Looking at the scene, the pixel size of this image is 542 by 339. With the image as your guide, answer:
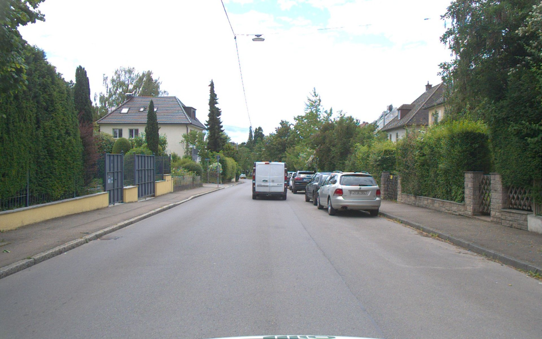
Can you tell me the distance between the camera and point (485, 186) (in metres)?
14.1

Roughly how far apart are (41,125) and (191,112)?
52.2m

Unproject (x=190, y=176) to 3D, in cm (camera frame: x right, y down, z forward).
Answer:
(-714, 79, 3821)

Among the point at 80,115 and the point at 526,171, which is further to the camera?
the point at 80,115

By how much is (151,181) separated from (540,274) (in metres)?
20.0

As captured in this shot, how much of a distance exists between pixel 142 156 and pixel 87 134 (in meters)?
7.02

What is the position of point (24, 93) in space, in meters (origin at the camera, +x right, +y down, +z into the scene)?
(-6.15, -1.71, 11.15)

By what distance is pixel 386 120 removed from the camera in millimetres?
68734

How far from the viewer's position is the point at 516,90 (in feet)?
32.9

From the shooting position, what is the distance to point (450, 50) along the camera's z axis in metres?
11.1

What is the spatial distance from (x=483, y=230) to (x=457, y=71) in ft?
12.2

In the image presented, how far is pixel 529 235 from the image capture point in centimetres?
971

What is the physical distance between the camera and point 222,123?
79.7 metres

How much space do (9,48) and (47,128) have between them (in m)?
4.11

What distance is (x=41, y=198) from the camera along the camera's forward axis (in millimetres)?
12027

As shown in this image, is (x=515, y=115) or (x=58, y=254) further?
(x=515, y=115)

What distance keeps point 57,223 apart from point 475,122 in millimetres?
12295

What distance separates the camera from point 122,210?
16.0 m

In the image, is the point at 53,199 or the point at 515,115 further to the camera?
the point at 53,199

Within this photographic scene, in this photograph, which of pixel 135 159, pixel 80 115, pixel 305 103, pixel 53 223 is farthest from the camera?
pixel 305 103

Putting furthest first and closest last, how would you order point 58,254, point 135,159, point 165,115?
point 165,115 → point 135,159 → point 58,254

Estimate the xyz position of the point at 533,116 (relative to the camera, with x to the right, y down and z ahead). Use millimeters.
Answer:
(5546, -1029, 9814)

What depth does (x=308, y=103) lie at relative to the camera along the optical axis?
55.9m
